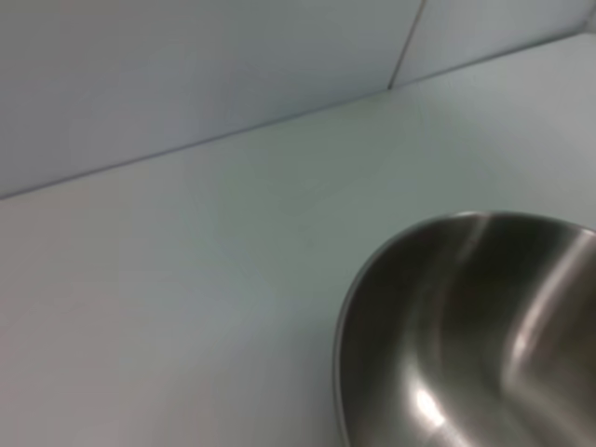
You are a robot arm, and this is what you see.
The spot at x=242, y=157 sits 16.7 inches from the camera.
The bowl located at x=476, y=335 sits 12.5 inches from the camera.
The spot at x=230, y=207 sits 15.2 inches from the camera.
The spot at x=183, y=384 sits 11.4 inches from the camera.
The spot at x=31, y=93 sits 12.2 inches from the camera.
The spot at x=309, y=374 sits 12.1 inches from the camera.
